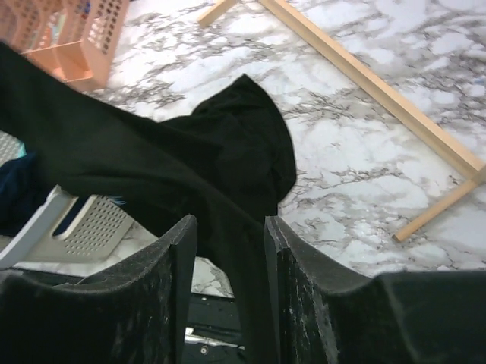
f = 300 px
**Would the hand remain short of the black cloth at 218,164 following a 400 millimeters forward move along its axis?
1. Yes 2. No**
2.

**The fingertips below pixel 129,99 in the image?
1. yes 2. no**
1.

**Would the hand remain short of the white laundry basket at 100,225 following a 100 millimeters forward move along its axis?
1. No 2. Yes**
2.

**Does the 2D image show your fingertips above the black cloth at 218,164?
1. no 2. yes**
1.

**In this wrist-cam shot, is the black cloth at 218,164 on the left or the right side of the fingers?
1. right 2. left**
2.

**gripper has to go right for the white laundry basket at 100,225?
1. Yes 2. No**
2.

